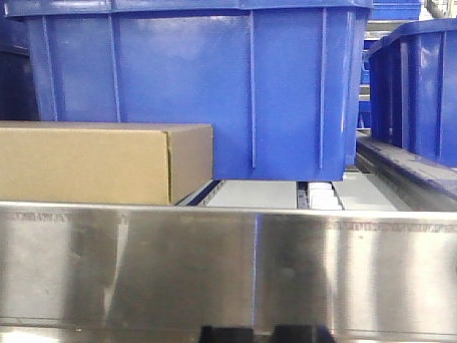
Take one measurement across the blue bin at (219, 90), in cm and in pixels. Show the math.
Physical size ≈ 30.1 cm
Opposite edges: (35, 90), (358, 90)
Size in pixels = 358 - 35 = 323 px
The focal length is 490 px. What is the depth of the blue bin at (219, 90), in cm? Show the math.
Distance from the camera = focal length * physical size / size in pixels = 490 * 30.1 / 323 = 45.7 cm
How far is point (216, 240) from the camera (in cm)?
25.0
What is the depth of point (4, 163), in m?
0.295
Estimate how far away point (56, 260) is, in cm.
26.2
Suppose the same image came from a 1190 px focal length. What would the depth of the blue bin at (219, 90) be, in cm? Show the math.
Distance from the camera = focal length * physical size / size in pixels = 1190 * 30.1 / 323 = 110.9 cm
